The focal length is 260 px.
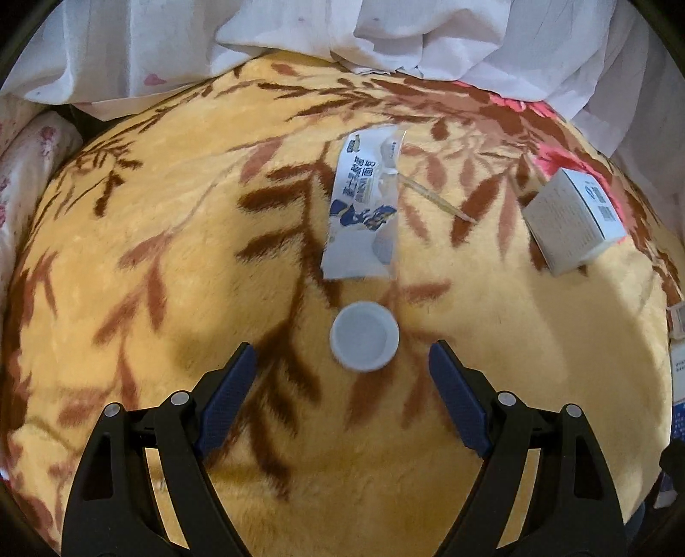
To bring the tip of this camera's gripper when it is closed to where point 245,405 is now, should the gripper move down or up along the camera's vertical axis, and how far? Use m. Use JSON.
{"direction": "down", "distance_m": 0.025}

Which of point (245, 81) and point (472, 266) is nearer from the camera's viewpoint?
point (472, 266)

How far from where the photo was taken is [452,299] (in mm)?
144

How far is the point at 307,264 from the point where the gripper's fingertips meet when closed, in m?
0.048

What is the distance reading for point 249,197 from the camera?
0.531ft

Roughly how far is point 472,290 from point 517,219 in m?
0.088

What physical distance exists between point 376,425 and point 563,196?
191mm

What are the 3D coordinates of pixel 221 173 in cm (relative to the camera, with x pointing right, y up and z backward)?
(-9.5, 8.1, -17.5)

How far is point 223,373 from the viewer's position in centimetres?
8.6

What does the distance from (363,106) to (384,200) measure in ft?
0.537

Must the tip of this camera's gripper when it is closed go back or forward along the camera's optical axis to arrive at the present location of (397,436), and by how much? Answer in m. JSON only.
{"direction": "back", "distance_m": 0.027}

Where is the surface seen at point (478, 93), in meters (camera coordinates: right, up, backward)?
(0.215, 0.297, -0.306)

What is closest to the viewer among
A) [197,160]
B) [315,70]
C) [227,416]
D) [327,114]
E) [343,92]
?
[227,416]

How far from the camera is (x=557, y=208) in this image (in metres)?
0.141

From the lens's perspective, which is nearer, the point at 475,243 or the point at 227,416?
the point at 227,416

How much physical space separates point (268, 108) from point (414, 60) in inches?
11.02

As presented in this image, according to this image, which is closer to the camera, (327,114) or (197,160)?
(197,160)

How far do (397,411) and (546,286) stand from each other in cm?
14.2

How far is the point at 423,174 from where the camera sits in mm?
185

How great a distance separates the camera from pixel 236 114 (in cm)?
22.9

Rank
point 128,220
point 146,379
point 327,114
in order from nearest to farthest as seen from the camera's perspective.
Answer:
point 146,379
point 128,220
point 327,114

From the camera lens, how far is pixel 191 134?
215 mm

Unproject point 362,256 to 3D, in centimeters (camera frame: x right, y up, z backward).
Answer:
(0.9, 1.2, -13.6)

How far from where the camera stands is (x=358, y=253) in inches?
5.41

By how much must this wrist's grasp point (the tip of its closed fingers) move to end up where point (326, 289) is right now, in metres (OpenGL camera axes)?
(-0.009, 0.029, -0.007)

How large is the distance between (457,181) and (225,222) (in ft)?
0.564

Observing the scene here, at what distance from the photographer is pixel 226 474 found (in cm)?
8.4
